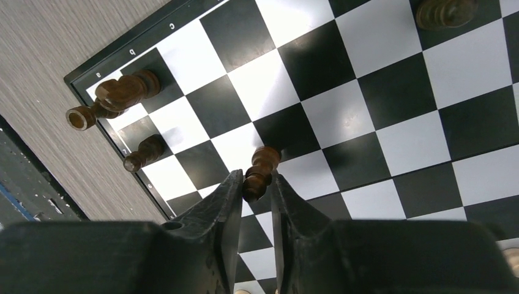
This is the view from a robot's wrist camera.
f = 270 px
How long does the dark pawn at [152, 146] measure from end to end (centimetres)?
3.1 centimetres
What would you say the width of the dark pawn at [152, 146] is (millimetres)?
13 millimetres
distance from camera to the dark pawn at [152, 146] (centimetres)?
17.7 centimetres
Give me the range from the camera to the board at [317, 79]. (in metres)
0.142 metres
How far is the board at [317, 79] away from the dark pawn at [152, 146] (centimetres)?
11.5 centimetres
